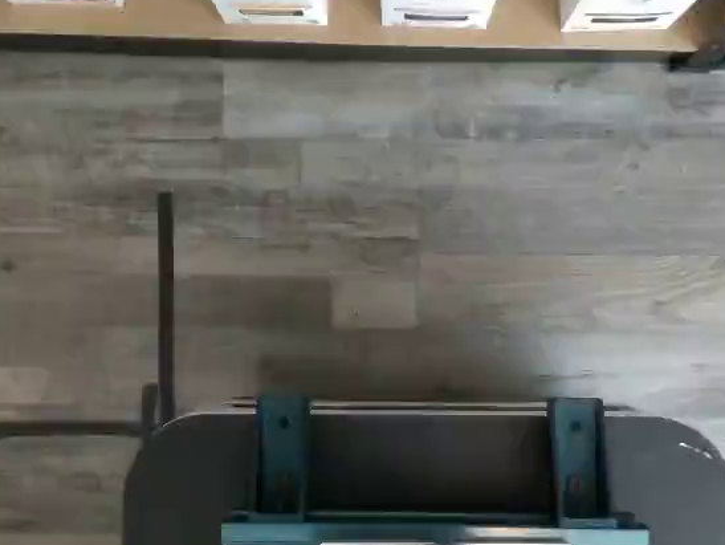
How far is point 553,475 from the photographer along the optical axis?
62.0 centimetres

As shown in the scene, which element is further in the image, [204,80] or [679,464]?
[204,80]

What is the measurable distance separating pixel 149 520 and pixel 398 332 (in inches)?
16.26

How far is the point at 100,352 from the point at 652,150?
28.67 inches

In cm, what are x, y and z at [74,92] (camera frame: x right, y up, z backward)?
(-35.9, 22.5, -101.5)

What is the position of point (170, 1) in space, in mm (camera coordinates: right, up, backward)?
(-222, 311, -939)

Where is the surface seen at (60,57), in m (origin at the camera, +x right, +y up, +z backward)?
(-0.378, 0.268, -1.018)

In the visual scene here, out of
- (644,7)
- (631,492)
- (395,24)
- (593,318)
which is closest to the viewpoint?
(631,492)

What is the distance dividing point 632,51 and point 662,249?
0.785 ft

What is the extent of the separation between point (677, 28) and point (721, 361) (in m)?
0.397

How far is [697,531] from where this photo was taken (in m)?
0.649

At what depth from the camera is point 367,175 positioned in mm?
997

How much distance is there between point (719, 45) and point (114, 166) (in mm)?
723

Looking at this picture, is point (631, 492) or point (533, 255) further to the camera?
point (533, 255)

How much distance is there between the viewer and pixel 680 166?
98.7 centimetres

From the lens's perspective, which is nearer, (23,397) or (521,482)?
(521,482)

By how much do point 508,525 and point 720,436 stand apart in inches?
19.55

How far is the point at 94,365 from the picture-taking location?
1.001 meters

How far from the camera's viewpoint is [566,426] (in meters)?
0.622

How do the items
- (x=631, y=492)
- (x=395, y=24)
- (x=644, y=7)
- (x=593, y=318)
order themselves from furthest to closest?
(x=593, y=318) → (x=395, y=24) → (x=644, y=7) → (x=631, y=492)

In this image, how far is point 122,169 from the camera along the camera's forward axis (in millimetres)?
1008

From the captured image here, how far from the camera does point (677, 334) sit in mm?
978

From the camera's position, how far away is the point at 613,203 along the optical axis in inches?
38.84
